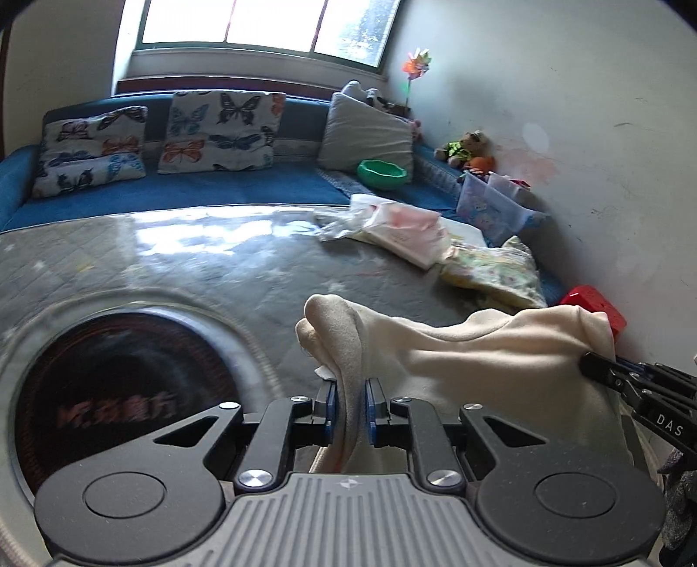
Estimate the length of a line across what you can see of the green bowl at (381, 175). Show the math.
Real size ~ 26.5 cm
Edges: (356, 170), (406, 181)
Apparent size = sqrt((406 - 356)**2 + (181 - 170)**2) = 51 px
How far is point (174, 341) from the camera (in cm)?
27.5
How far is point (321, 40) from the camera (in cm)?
197.6
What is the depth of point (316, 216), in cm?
52.0
